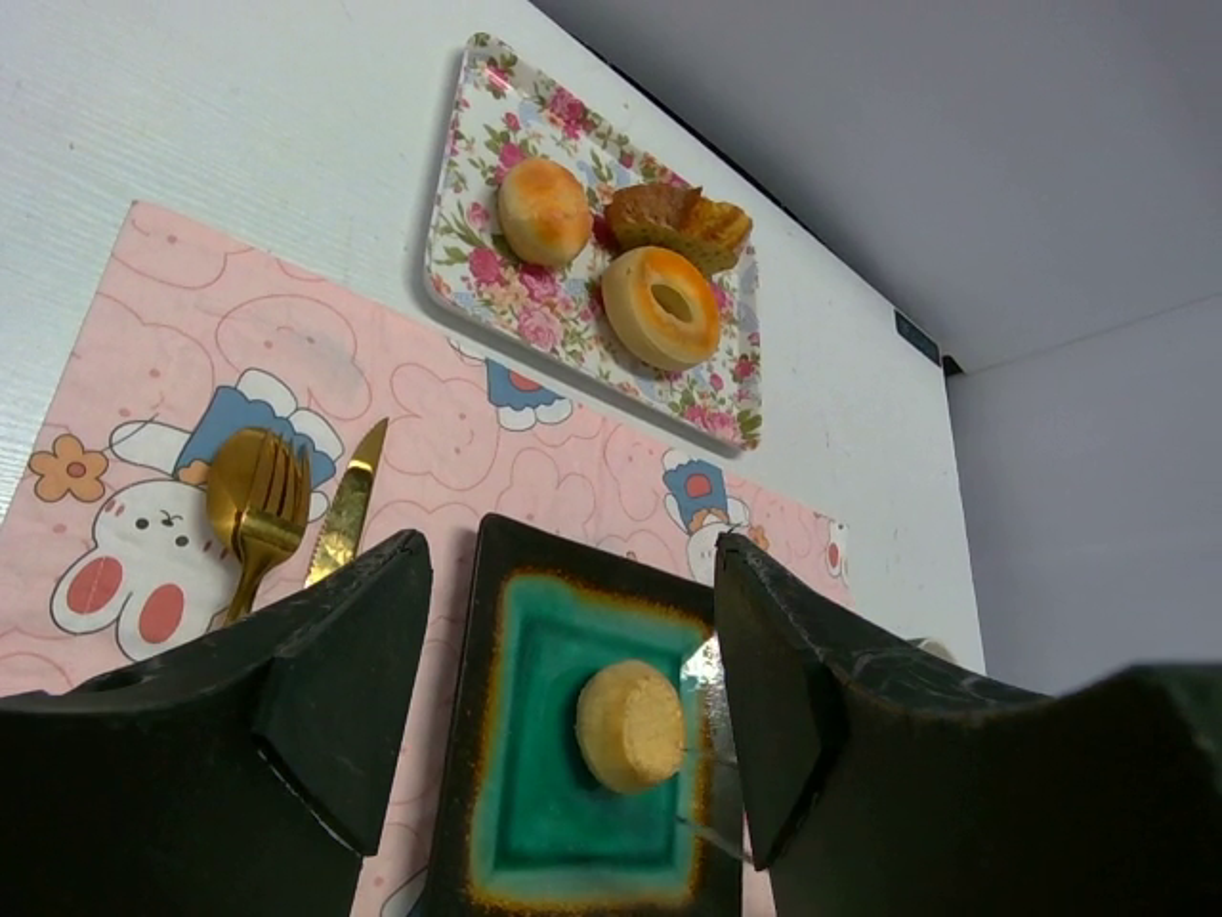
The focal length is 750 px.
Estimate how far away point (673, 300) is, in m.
0.518
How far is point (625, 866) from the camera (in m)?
0.397
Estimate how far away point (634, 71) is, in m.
0.654
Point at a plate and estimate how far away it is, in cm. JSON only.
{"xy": [516, 113], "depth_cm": 50.7}
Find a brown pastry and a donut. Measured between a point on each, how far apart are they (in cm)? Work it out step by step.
Brown pastry: at (673, 218), depth: about 50.0 cm
Donut: at (659, 300), depth: about 51.9 cm
Difference in the image plane: about 5.1 cm
Depth difference = 51.9 - 50.0 = 1.9 cm
Total distance = sqrt(difference in the image plane^2 + depth difference^2) = sqrt(5.1^2 + 1.9^2) = 5.4 cm
